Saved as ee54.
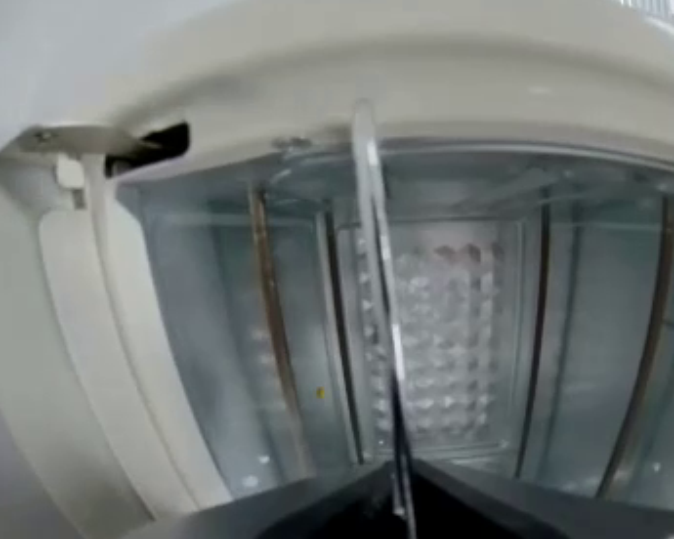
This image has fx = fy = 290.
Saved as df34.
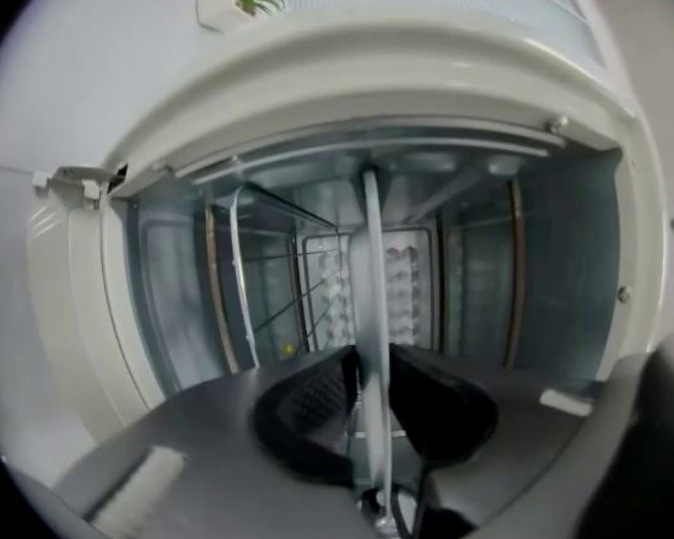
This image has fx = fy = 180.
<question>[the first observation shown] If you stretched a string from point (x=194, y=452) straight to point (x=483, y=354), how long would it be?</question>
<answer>Approximately 0.293 m.</answer>
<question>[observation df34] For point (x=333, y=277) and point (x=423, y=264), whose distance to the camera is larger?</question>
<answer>Point (x=333, y=277).</answer>
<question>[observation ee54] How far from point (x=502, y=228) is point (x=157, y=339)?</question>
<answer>Approximately 0.288 m.</answer>
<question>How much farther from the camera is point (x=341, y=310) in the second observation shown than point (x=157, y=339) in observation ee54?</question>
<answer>0.221 m.</answer>
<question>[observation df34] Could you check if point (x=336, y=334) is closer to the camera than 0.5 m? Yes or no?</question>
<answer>Yes.</answer>
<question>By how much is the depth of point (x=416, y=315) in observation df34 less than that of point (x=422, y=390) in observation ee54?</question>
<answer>0.042 m.</answer>
